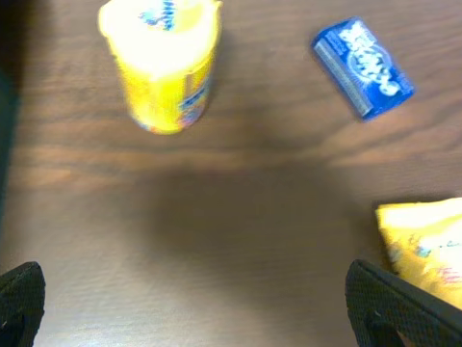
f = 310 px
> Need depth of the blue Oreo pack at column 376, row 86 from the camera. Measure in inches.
8.9
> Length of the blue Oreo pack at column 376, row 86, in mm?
77
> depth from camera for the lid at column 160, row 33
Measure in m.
0.149
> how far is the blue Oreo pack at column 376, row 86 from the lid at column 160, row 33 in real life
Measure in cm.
16.9
